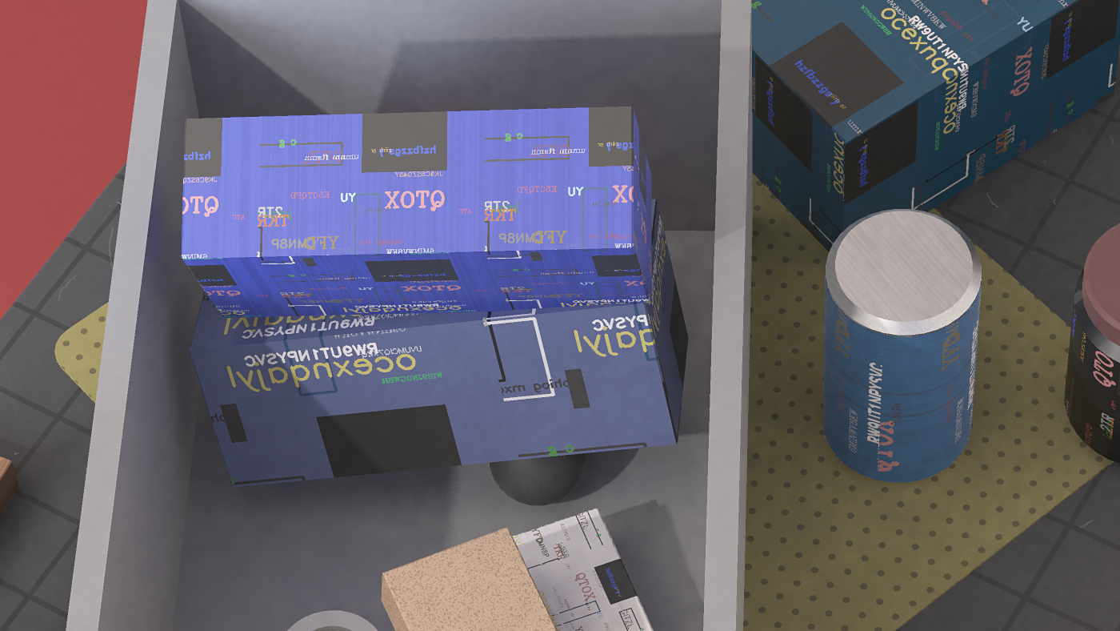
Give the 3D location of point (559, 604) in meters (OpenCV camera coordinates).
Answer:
(0.000, 0.123, 1.802)

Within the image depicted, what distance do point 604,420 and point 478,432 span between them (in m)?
0.055

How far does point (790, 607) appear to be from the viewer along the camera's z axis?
1.835 meters

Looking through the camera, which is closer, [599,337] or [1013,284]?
[599,337]

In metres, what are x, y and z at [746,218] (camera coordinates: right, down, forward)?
(0.078, -0.041, 1.776)

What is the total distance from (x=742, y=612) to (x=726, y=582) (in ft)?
0.476

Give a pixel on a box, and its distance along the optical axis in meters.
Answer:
(418, 211), 1.695 meters

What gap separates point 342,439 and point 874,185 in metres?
0.273

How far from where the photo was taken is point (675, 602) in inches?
72.23

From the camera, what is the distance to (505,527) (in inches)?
73.25

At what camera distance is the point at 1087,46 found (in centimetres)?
194.0

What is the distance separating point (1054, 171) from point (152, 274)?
1.476 feet

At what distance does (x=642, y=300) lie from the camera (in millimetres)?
1763

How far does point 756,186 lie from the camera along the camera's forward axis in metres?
1.967

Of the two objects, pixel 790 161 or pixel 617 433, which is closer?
pixel 617 433

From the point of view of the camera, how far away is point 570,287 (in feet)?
5.718

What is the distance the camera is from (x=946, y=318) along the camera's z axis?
1773 mm
